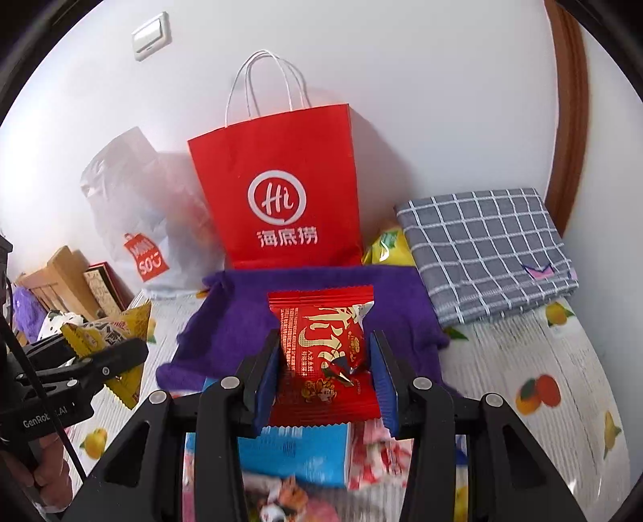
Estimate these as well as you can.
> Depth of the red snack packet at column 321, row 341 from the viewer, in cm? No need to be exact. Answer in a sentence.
The range from the camera to the red snack packet at column 321, row 341 is 10 cm.
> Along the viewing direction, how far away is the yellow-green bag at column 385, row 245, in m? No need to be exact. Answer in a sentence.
The depth of the yellow-green bag at column 385, row 245 is 0.39 m.
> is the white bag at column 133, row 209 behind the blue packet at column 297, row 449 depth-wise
Yes
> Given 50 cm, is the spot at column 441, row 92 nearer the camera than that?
Yes
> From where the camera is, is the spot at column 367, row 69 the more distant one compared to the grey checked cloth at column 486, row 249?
No
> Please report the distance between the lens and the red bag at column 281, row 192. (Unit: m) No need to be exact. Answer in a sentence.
Looking through the camera, the red bag at column 281, row 192 is about 0.32 m away.
